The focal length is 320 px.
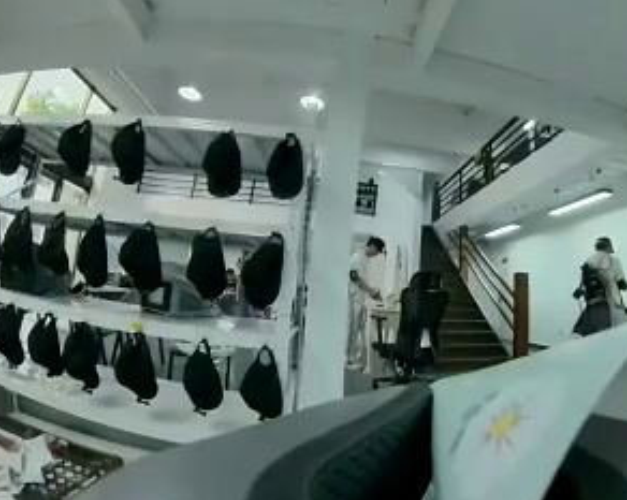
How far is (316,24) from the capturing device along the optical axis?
6.255 ft

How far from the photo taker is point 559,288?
406.7 cm

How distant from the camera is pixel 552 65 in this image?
1.637m

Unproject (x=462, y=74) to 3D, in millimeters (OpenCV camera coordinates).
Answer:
(949, -1215, 1856)

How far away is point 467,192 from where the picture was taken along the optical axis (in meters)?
5.053

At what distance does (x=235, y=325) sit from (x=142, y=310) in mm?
539

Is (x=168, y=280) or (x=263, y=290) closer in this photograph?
(x=263, y=290)

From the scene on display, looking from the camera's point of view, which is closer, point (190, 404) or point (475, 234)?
point (190, 404)

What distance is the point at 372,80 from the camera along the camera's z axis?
6.568 feet

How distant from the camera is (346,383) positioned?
3.191 meters

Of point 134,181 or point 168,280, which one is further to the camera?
point 168,280

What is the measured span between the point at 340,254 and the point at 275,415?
2.860 ft

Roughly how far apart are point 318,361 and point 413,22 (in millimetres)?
2075

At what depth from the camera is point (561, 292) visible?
401.2 centimetres

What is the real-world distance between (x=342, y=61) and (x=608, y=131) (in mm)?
2217

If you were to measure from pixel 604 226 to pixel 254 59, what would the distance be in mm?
4555

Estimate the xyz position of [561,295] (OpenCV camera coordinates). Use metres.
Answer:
(3.740, 0.774, 4.009)

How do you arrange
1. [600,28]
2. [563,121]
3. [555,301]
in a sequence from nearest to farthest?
[600,28]
[563,121]
[555,301]

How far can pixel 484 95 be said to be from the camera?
6.139 feet

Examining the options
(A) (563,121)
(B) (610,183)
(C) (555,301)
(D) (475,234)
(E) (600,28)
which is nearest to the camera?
(E) (600,28)

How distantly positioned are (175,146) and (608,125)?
3.064 metres

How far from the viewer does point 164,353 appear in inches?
139.39

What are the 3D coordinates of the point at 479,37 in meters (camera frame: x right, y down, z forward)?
(0.979, -1.383, 1.637)
